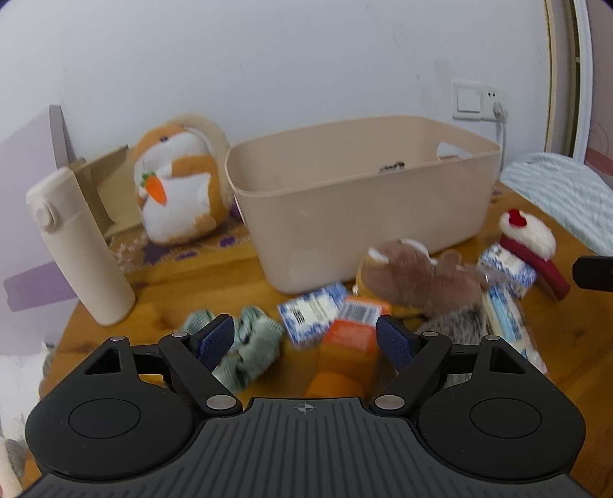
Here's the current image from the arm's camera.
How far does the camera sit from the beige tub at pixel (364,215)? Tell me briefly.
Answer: 228 mm or so.
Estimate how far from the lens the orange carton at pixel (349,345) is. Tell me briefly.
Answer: I'd say 171 mm.
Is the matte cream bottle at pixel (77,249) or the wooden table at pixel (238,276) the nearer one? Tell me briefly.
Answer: That would be the matte cream bottle.
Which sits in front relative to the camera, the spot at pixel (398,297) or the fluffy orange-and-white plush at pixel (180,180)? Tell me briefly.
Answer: I'd say the spot at pixel (398,297).
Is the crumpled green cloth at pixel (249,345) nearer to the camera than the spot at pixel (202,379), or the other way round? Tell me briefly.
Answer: The nearer one is the spot at pixel (202,379).
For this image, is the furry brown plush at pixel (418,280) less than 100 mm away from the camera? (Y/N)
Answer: N
